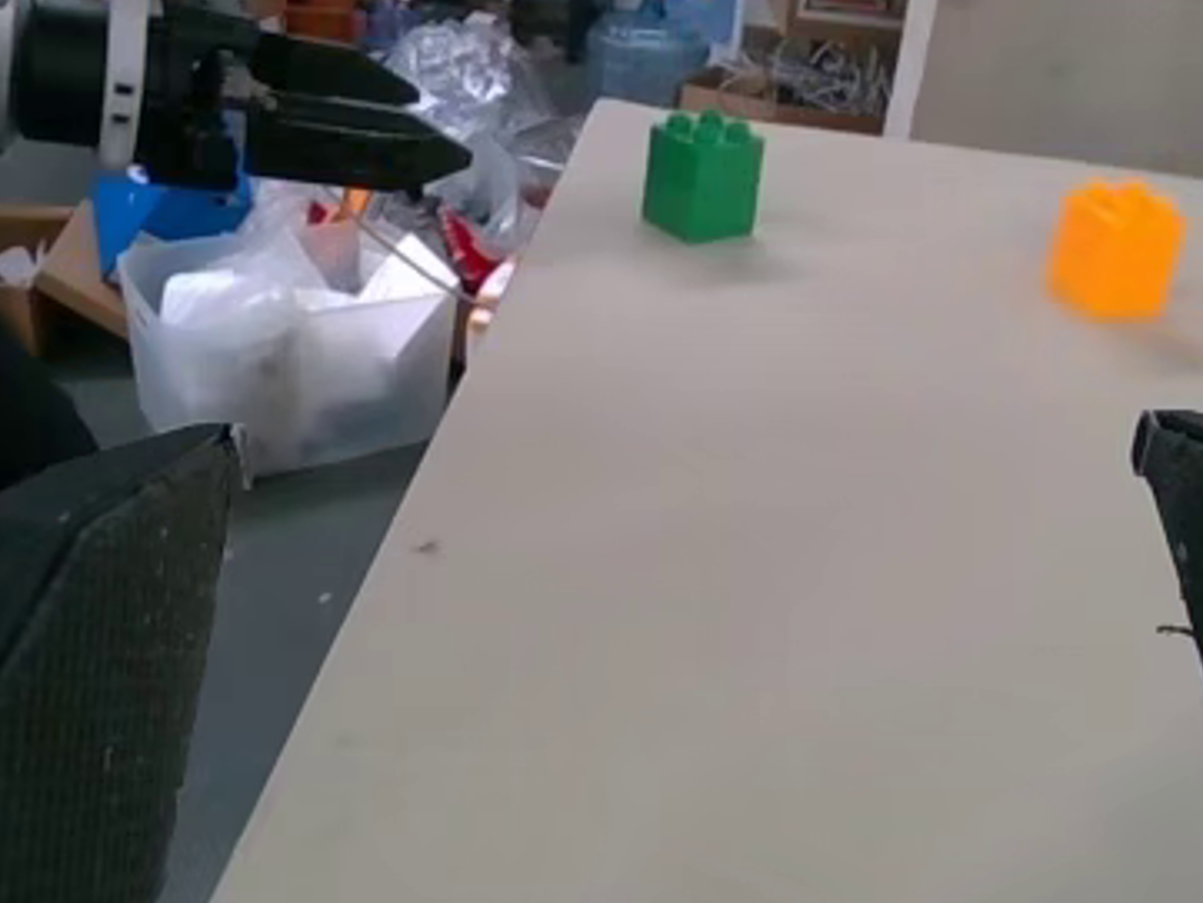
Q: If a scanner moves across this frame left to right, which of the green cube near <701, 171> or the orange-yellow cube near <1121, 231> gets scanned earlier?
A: The green cube
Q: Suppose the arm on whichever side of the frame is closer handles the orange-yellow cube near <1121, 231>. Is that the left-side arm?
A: No
